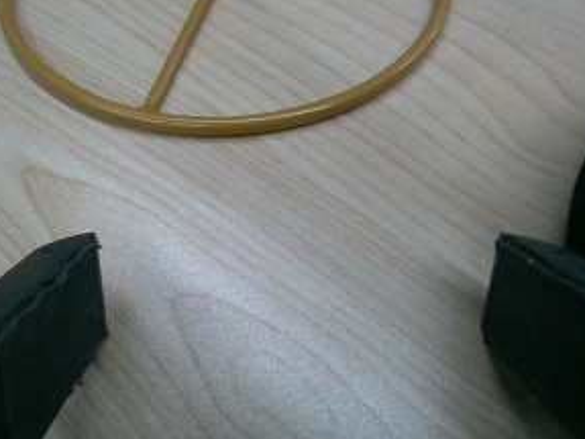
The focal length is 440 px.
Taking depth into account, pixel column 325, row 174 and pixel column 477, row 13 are 0.088 meters apart.
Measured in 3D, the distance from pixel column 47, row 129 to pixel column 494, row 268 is 0.119 meters.
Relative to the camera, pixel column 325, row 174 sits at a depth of 0.120 meters.
